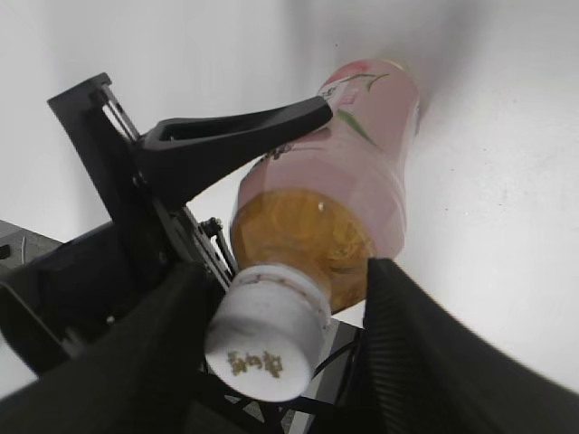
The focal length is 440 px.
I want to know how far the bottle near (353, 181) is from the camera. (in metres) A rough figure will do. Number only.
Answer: 0.15
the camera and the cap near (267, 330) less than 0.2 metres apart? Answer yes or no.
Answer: Yes
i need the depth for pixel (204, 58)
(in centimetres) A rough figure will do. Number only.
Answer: 34
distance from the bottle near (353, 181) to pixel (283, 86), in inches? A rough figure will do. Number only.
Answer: 8
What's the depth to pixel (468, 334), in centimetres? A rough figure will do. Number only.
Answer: 8
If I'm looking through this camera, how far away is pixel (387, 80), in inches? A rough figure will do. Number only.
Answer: 10
